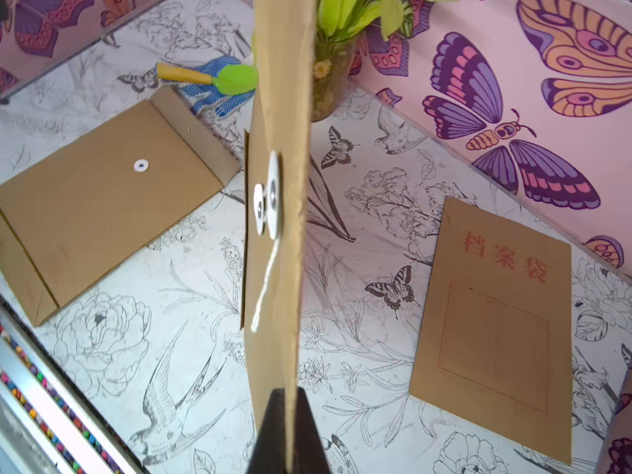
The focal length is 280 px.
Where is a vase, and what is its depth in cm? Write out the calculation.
Position in the image: (334, 54)
Endpoints: (329, 115), (335, 41)
Apparent size = √((335 - 329)² + (115 - 41)²) = 74 px
True size ≈ 12.7 cm
Distance = focal length × true size / apparent size = 280 × 12.7 / 74 = 48.1 cm
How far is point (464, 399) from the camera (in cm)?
42.3
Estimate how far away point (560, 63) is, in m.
0.402
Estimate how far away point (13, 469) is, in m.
0.359
